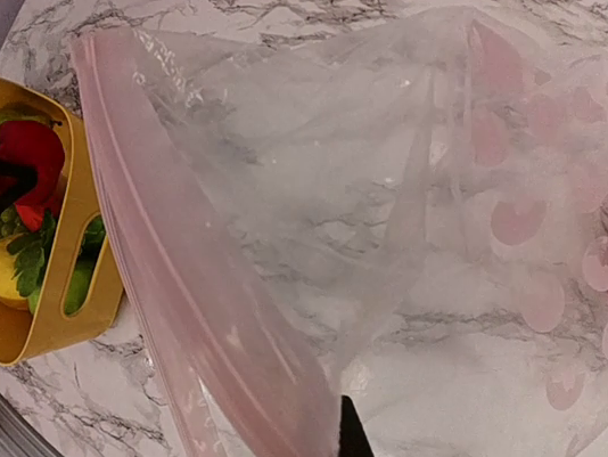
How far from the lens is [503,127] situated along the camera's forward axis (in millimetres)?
260

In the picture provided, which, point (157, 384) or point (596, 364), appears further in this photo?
point (157, 384)

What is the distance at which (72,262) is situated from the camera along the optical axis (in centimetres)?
24.1

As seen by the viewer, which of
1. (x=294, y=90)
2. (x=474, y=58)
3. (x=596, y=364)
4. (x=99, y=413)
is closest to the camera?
(x=596, y=364)

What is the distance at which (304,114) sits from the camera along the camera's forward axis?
0.306 m

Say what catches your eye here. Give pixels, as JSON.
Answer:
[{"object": "pinkish zipper", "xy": [178, 290]}, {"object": "clear zip-top bag", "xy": [339, 176]}]

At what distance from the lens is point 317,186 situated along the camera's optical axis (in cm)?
29.7

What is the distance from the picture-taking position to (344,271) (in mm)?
285

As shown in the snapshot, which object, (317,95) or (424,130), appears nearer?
(424,130)

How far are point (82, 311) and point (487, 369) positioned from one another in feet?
1.016

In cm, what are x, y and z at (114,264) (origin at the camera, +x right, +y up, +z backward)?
(-15.6, -3.0, -29.7)

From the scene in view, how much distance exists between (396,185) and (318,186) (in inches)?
2.33

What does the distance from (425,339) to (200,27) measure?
13.54 inches

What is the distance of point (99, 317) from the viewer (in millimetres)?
300

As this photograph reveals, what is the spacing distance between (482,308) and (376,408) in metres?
0.106

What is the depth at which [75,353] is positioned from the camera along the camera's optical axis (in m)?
0.352

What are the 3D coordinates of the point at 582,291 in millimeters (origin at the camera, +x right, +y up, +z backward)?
(201, -47, -233)

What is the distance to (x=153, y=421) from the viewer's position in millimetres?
318
